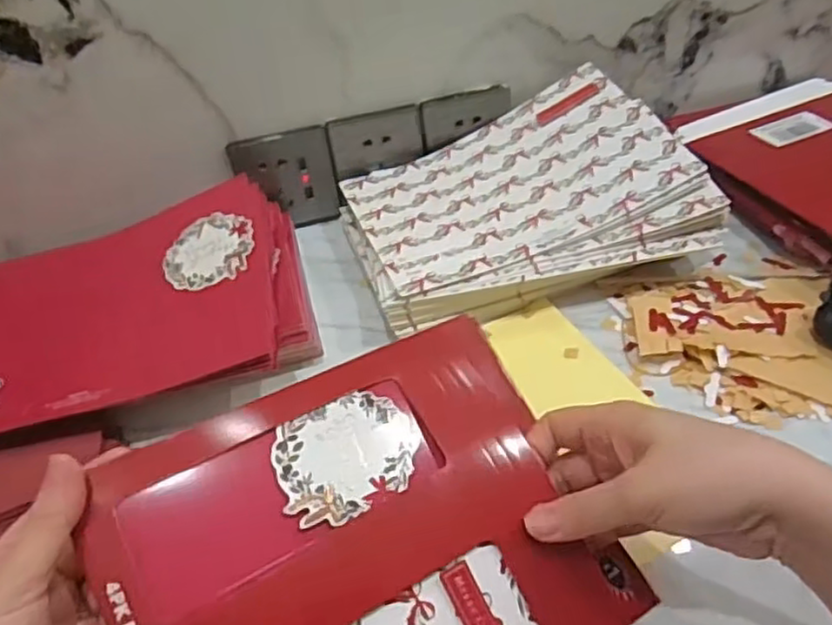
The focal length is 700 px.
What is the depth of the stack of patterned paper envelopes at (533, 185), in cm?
57.7
